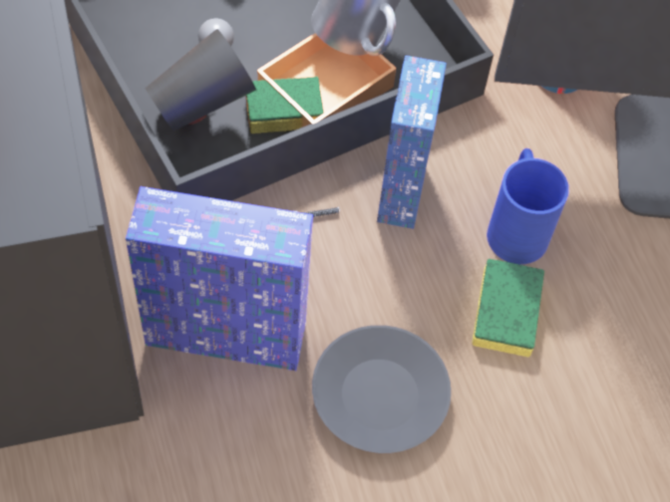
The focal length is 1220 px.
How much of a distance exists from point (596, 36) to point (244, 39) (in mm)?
447

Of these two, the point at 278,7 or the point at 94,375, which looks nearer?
the point at 94,375

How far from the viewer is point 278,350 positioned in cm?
123.4

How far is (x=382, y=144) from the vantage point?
1.42m

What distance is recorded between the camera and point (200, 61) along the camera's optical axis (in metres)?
1.30

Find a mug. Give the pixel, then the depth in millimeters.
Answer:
(355, 25), 1390 millimeters

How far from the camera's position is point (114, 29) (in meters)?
1.49

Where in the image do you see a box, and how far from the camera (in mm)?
(220, 277), 1123 mm

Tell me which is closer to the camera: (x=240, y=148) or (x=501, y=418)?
(x=501, y=418)

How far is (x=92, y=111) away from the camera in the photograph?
1427mm

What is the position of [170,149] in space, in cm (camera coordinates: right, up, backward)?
(-18.8, 11.6, -140.1)

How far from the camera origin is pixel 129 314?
4.248 ft

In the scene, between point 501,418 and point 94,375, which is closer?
point 94,375

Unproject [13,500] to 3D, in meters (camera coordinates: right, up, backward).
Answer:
(-0.313, -0.243, -1.185)

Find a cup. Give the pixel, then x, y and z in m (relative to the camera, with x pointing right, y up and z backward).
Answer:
[200, 82], at (-0.143, 0.181, -1.304)

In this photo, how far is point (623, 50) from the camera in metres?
1.27

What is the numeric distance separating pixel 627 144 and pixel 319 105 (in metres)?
0.36

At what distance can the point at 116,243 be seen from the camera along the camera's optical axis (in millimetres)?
1338

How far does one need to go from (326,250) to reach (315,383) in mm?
172

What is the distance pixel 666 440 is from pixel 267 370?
1.364 feet
